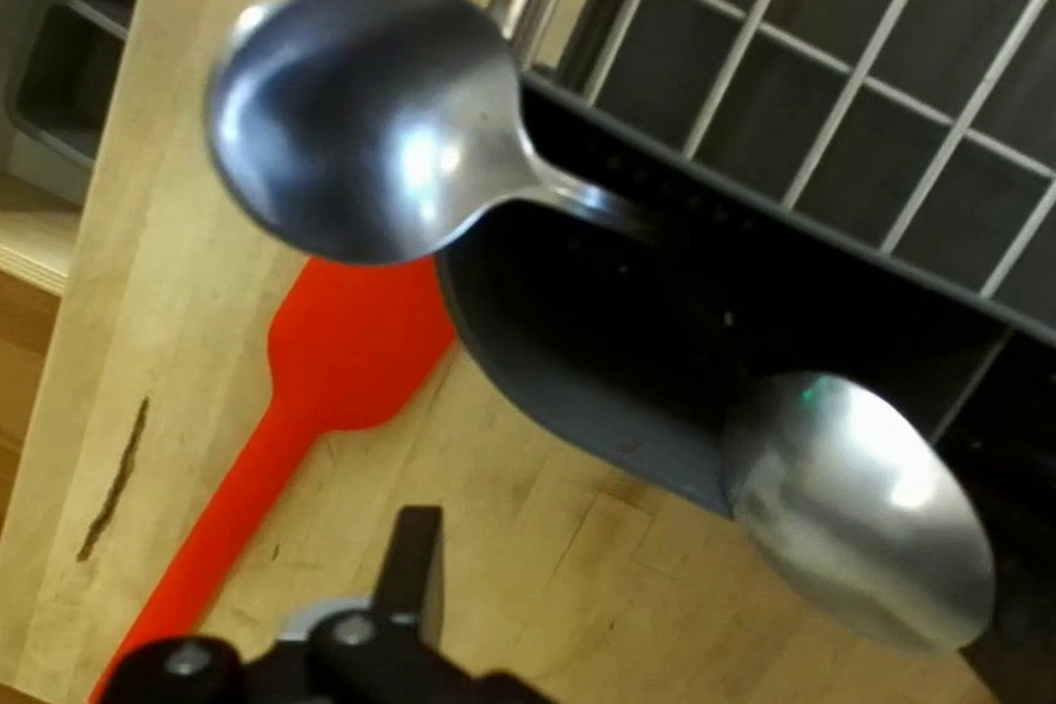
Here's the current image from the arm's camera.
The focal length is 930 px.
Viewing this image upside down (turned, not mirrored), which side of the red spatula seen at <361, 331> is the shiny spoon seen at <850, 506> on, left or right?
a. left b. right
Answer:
a.
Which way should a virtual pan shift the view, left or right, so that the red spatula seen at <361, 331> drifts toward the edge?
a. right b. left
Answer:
a.
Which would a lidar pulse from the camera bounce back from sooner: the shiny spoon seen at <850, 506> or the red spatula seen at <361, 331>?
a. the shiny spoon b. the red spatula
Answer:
a.
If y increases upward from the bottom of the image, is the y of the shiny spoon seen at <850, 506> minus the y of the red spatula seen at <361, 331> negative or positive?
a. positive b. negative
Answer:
b.
